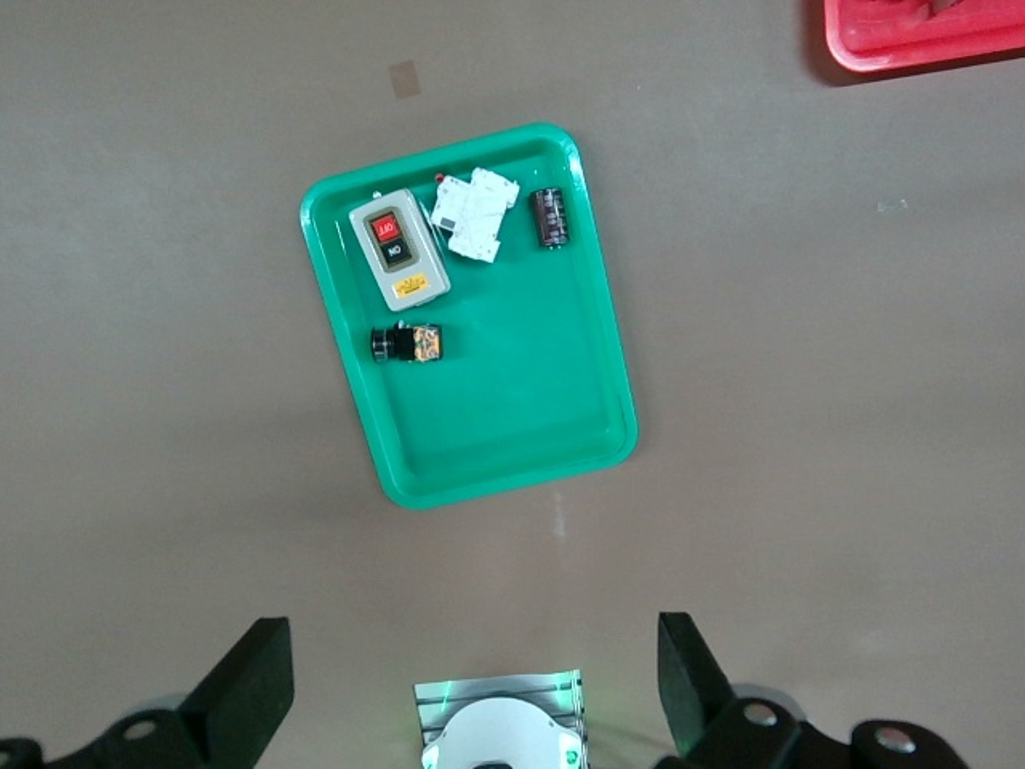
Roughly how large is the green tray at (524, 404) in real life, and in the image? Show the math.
Actual size: about 33.3 cm
Edge pixels: (431, 151), (509, 489)
Size in pixels = sqrt((509 - 431)^2 + (489 - 151)^2) = 347 px
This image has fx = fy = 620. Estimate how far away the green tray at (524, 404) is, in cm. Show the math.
Distance from the camera = focal length * actual size / size in pixels = 620 * 33.3 / 347 = 59.5 cm
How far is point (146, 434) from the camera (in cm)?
64.5
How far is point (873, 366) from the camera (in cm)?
62.5
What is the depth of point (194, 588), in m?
0.69
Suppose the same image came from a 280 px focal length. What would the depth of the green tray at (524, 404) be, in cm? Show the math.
Distance from the camera = focal length * actual size / size in pixels = 280 * 33.3 / 347 = 26.9 cm
